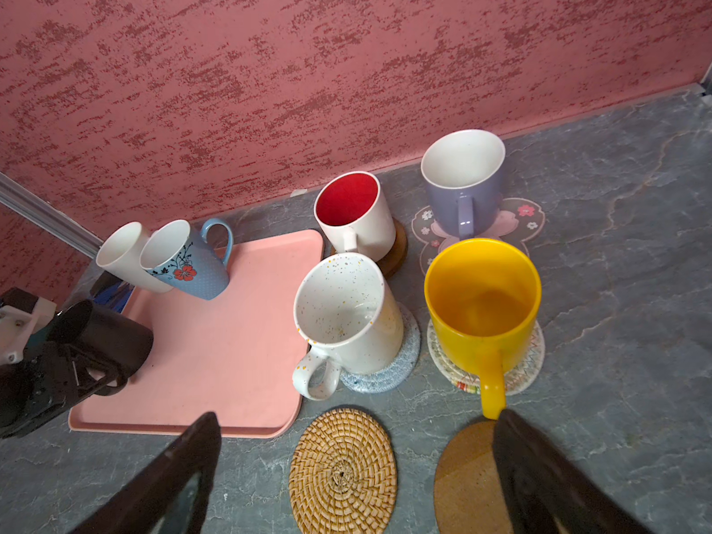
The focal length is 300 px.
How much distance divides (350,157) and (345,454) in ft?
1.354

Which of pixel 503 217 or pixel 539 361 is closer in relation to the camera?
pixel 539 361

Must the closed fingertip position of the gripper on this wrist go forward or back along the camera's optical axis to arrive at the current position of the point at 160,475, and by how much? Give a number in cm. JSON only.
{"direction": "back", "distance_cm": 2.6}

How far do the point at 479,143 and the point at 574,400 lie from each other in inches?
9.96

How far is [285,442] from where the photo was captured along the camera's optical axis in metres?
0.322

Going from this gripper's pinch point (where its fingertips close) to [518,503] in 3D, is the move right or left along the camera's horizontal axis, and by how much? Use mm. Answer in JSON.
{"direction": "right", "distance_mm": 46}

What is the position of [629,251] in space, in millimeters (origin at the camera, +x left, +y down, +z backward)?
(-273, -15, -302)

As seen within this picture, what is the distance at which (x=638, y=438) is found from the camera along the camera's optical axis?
0.232 meters

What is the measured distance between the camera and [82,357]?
356 millimetres

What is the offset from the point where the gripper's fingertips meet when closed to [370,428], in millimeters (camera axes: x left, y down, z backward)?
(-17, 98, -200)

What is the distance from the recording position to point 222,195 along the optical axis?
0.606 m

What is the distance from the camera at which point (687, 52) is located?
0.377 metres

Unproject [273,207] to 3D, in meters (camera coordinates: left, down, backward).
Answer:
(0.155, -0.104, -0.556)

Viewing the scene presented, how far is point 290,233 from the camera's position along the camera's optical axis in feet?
1.563

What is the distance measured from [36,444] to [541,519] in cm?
66.2

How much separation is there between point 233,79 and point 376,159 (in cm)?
24.4

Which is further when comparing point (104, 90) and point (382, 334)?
point (104, 90)

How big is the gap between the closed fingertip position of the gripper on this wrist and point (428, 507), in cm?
21.8

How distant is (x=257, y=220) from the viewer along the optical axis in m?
0.552

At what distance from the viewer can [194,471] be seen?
0.082 metres

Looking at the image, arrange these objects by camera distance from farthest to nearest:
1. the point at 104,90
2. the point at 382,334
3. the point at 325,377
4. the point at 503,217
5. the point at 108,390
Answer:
the point at 104,90, the point at 108,390, the point at 503,217, the point at 325,377, the point at 382,334

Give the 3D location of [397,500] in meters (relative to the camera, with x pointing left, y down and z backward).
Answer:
(-0.035, 0.187, -0.263)

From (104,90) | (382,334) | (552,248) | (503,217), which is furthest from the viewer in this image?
(104,90)

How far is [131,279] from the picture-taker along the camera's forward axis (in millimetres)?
470

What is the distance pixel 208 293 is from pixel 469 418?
0.387 meters

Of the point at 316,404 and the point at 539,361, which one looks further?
the point at 316,404

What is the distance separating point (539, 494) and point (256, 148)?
546 mm
